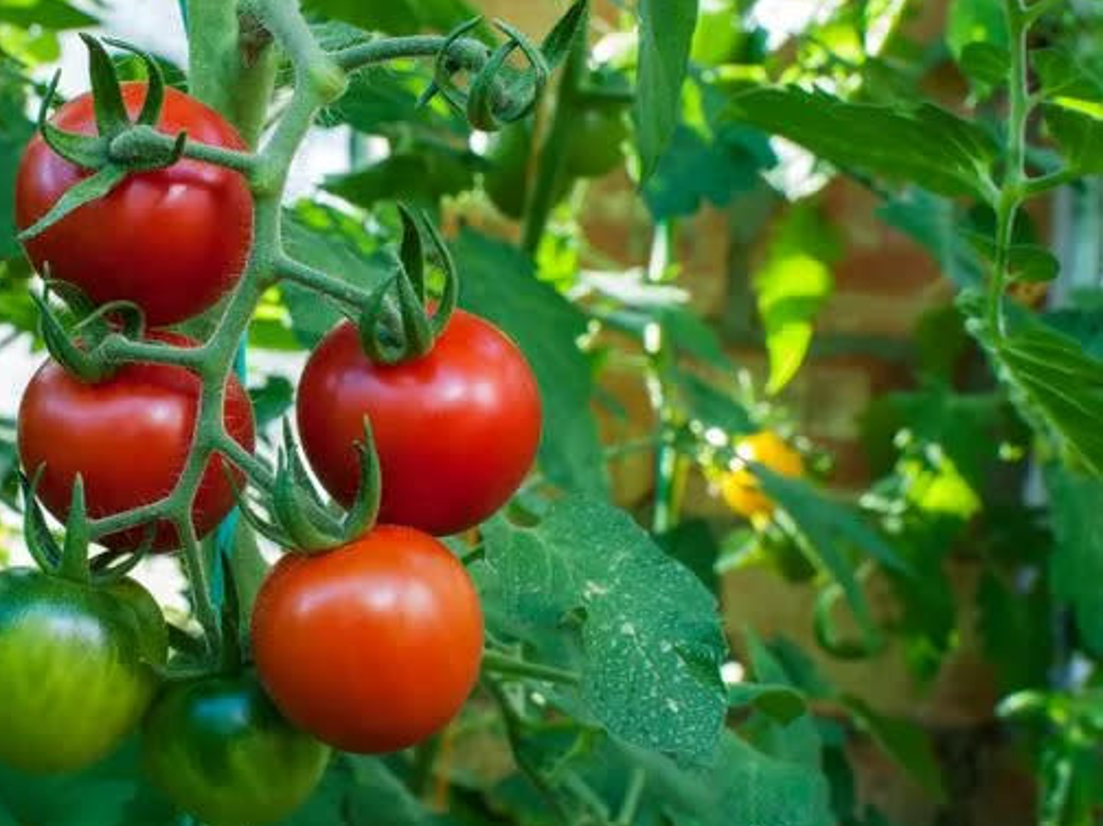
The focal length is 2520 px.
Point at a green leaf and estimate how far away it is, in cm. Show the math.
Pixel: (876, 136)
Opposite edges: (731, 101), (990, 167)
Size in the image = √((990 - 731)² + (167 - 101)²) = 267 px
True size ≈ 8.2 cm
Depth = focal length · true size / size in the image = 2520 · 8.2 / 267 = 77.4 cm
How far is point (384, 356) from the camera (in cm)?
60.4
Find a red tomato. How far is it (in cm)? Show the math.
Pixel: (424, 423)
Opposite edges: (297, 408), (540, 437)
Size in the image = √((540 - 297)² + (437 - 408)²) = 245 px
True size ≈ 5.9 cm
Depth = focal length · true size / size in the image = 2520 · 5.9 / 245 = 60.7 cm
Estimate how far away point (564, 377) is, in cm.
96.8
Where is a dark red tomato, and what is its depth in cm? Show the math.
Pixel: (143, 218)
Opposite edges: (18, 189), (251, 242)
Size in the image = √((251 - 18)² + (242 - 189)²) = 239 px
True size ≈ 5.7 cm
Depth = focal length · true size / size in the image = 2520 · 5.7 / 239 = 60.1 cm
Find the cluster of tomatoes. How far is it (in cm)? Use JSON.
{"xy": [310, 610], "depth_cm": 58.9}
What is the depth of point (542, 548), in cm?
62.8
